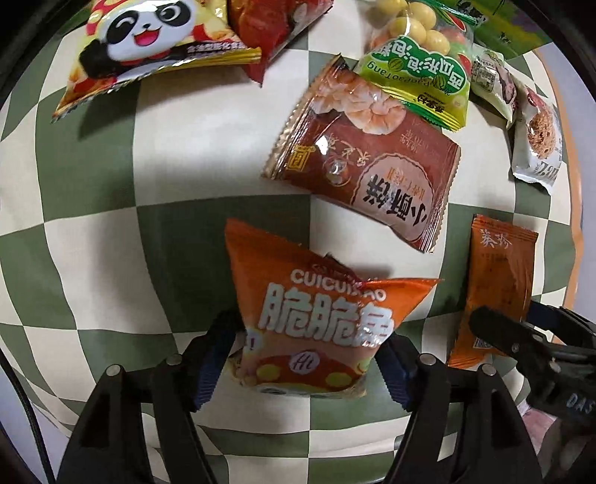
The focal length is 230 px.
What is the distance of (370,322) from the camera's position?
8.0 centimetres

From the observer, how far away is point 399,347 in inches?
3.13

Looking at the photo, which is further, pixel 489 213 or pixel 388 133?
pixel 489 213

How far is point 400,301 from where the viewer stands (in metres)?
0.081

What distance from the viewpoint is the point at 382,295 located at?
81 millimetres

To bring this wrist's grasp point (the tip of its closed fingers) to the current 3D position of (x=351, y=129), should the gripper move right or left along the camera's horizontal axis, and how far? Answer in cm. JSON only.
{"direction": "right", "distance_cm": 2.1}

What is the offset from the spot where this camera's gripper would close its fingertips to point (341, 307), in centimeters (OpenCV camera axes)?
(1.6, -1.4, -5.1)

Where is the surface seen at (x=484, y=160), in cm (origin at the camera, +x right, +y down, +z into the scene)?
(11.4, -5.5, 9.7)

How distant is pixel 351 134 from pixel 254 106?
4.2cm

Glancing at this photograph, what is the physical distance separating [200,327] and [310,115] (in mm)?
112

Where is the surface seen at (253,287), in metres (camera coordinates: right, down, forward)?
(-0.016, 0.013, 0.077)

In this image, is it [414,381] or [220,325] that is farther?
[220,325]

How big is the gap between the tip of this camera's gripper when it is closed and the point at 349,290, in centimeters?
5.7

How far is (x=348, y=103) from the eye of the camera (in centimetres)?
7.6

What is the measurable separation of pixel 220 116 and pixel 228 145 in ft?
0.048

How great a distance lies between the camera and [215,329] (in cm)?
8.8

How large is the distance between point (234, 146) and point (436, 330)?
0.153m

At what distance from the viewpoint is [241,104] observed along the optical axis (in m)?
0.081

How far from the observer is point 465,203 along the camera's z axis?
103mm

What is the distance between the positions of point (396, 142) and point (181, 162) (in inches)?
3.61

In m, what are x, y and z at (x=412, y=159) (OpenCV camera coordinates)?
(0.049, -0.039, 0.084)

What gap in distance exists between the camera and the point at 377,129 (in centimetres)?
8.0

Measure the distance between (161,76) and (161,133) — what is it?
3.4cm
